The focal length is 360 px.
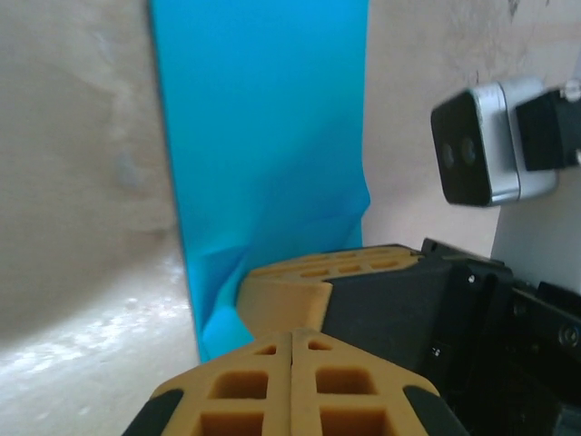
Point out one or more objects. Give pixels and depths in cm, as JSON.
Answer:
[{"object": "paper", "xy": [263, 136], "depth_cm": 12.5}]

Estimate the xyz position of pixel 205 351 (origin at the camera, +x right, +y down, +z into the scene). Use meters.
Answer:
(-0.029, 0.049, 0.128)

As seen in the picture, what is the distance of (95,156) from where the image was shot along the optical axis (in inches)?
3.47

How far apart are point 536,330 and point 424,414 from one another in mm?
68

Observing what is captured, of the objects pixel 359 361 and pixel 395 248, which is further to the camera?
pixel 395 248

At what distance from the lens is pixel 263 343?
82 mm

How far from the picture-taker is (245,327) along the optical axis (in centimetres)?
12.7

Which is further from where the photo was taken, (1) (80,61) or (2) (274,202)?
(2) (274,202)

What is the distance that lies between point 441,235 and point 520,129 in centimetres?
17.5

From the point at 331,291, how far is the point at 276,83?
7.3 centimetres

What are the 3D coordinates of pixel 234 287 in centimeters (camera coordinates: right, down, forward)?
(-1.9, 2.6, 13.1)

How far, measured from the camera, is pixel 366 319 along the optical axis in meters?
0.106

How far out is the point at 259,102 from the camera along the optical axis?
120 millimetres

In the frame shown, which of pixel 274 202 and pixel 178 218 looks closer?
pixel 178 218

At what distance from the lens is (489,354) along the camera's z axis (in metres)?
0.110

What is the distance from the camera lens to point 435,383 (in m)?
0.112

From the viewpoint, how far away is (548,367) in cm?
9.4

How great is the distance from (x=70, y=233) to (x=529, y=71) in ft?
1.356
